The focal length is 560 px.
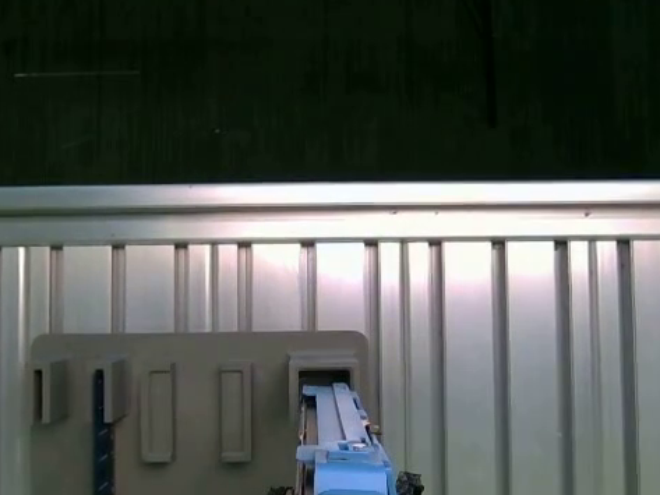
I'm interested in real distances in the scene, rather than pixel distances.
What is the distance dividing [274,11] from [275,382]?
1041 mm

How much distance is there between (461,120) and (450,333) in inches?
35.87

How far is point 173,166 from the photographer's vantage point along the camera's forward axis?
1.149m

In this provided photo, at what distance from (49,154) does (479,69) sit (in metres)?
0.917

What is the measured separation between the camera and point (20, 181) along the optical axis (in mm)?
1137

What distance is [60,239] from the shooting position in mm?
340

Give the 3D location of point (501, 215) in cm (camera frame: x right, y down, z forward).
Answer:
(10.7, -2.0, 35.4)

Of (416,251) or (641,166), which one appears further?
(641,166)

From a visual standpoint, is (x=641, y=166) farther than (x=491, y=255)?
Yes

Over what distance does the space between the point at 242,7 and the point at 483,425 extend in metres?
1.086

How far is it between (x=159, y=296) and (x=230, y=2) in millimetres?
1017

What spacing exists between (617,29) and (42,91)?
122.3 centimetres

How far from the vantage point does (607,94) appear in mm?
1200

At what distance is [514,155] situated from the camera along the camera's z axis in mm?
1174

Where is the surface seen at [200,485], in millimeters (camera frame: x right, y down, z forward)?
(-78, 143, 319)

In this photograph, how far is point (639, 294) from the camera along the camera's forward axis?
0.353 metres

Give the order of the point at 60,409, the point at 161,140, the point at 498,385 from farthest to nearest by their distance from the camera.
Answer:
the point at 161,140, the point at 498,385, the point at 60,409

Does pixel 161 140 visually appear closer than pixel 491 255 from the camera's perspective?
No

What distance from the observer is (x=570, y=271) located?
35.3 cm

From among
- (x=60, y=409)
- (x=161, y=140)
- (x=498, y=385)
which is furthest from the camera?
(x=161, y=140)

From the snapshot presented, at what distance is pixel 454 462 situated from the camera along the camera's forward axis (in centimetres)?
33.7

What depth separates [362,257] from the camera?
34.8 centimetres

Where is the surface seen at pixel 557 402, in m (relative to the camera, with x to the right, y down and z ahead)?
(0.141, 0.097, 0.344)
